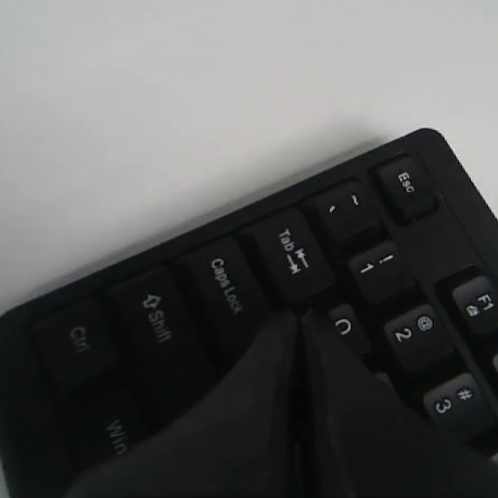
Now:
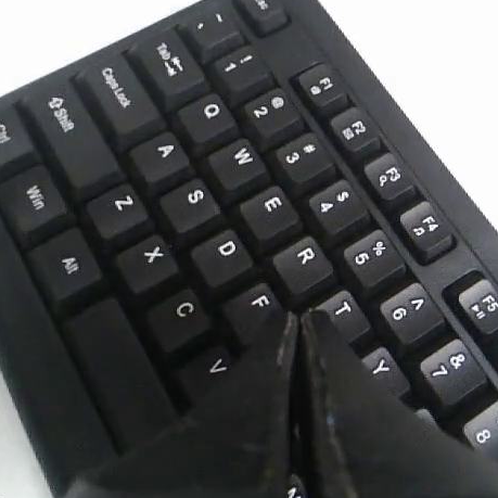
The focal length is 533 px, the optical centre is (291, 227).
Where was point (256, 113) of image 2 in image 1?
[399, 337]
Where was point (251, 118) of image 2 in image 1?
[392, 344]
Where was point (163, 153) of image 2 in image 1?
hidden
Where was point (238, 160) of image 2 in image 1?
hidden
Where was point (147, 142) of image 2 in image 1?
hidden
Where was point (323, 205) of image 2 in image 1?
hidden
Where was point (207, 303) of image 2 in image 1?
out of view
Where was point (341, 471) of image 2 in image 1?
on the gripper
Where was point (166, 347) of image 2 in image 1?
out of view
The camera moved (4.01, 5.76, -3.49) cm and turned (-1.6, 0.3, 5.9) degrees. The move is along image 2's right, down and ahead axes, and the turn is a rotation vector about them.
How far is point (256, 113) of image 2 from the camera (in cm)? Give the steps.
Match in image 1: (399, 337)
Lens distortion: small
Without the rotation = (399, 337) rotated by (1.6, -0.3, -5.9) degrees = (405, 310)
Disparity in y = 310 - 113 = 197 px
Pixels from centre = 310 - 227 = 83 px
Depth = (focal length · move down - pixels from centre · move ahead) / disparity = (533 · 5.76 - 83 · (-3.49)) / 197 = (3070.08 - (-289.67)) / 197 = 3359.75 / 197 = 17.1 cm
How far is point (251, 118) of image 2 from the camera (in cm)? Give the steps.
Match in image 1: (392, 344)
Lens distortion: small
Without the rotation = (392, 344) rotated by (1.6, -0.3, -5.9) degrees = (399, 318)
Disparity in y = 318 - 118 = 200 px
Pixels from centre = 318 - 227 = 91 px
Depth = (focal length · move down - pixels from centre · move ahead) / disparity = (533 · 5.76 - 91 · (-3.49)) / 200 = (3070.08 - (-317.59)) / 200 = 3387.67 / 200 = 16.9 cm
